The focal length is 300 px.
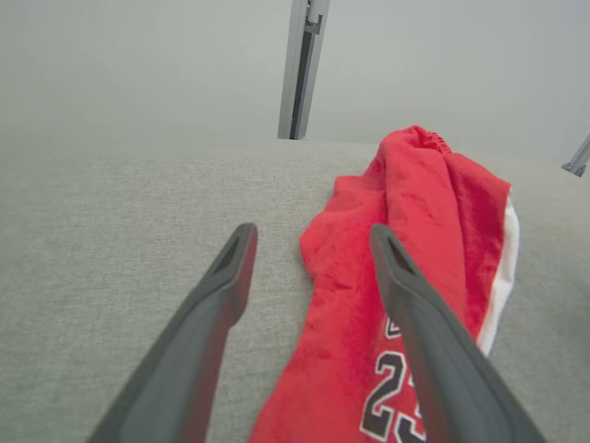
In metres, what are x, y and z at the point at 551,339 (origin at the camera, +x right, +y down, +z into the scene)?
(0.176, 0.082, 0.188)

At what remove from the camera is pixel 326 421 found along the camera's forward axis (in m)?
0.125

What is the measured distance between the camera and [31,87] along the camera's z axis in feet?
1.787

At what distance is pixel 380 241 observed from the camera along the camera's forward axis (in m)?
0.092

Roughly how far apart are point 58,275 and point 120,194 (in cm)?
8.4

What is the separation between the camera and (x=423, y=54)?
647mm

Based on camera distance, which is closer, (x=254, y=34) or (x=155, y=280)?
(x=155, y=280)

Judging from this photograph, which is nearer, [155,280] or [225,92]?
[155,280]

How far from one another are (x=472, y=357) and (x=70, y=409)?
0.162 m

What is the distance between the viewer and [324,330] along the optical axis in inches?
6.05

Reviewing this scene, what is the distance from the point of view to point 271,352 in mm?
162

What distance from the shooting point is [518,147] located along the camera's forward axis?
0.857 m

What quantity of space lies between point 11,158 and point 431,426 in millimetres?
369

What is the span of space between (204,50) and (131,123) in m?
0.208

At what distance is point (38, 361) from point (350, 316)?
15.0 cm

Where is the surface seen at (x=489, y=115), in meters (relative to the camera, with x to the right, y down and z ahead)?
(0.540, -0.293, 0.772)

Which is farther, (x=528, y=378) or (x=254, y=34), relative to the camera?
(x=254, y=34)

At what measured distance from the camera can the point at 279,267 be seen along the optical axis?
0.674 feet

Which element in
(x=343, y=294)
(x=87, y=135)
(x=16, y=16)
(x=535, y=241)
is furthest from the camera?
(x=87, y=135)

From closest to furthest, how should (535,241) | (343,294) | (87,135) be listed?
(343,294) → (535,241) → (87,135)

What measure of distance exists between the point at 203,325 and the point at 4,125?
747mm

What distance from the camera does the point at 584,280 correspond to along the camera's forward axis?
0.239 m

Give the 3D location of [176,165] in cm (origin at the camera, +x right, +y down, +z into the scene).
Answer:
(-11.4, -5.4, 29.9)
